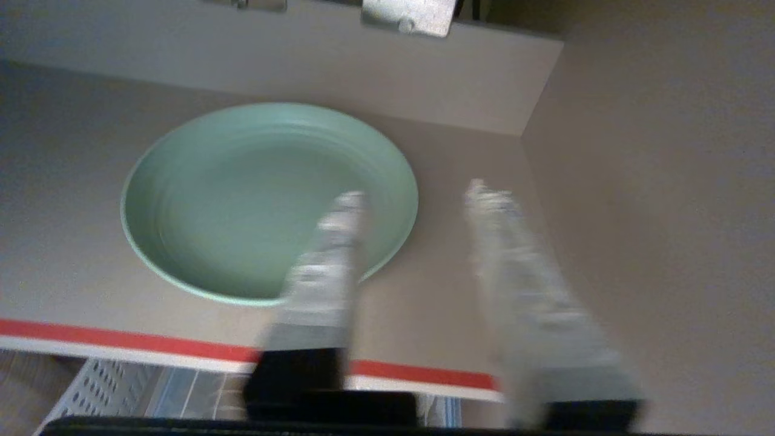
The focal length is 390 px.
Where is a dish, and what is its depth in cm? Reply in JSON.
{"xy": [266, 193], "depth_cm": 30.5}
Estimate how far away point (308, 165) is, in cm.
32.8
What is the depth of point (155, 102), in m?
0.372
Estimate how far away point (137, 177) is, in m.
0.276
